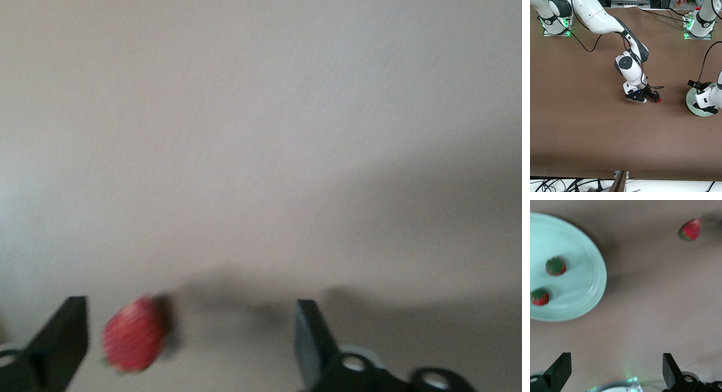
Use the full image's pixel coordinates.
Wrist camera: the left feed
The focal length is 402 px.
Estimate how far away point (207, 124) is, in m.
0.20
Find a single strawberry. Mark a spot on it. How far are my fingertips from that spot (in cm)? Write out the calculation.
Where the fingertips would meet: at (194, 311), depth ≈ 16.4 cm
Single strawberry: at (134, 335), depth ≈ 20.7 cm
Forward = object depth - fingertip depth = 20.7 - 16.4 = 4.3 cm
Right of the fingertips ≈ -3.4 cm
Down from the fingertips ≈ 2.8 cm
Straight-line distance = √(forward² + right² + down²) = √(4.3² + (-3.4)² + 2.8²) = 6.2 cm
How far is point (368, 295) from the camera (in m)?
0.17
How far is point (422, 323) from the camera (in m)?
0.16
